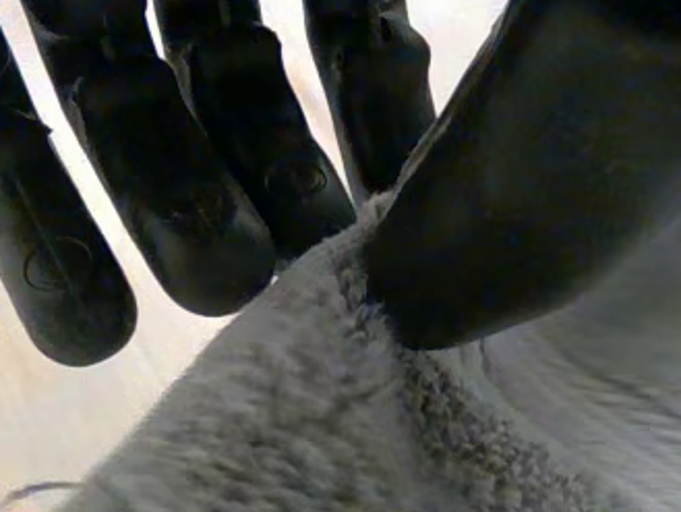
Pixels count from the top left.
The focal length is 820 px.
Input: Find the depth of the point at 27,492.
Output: about 0.482 metres
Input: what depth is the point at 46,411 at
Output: about 0.500 metres
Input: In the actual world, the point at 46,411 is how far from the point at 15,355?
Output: about 0.044 metres
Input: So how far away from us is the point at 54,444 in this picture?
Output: about 0.492 metres
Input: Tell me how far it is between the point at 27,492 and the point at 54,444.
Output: about 0.033 metres
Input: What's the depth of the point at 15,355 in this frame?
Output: about 0.514 metres
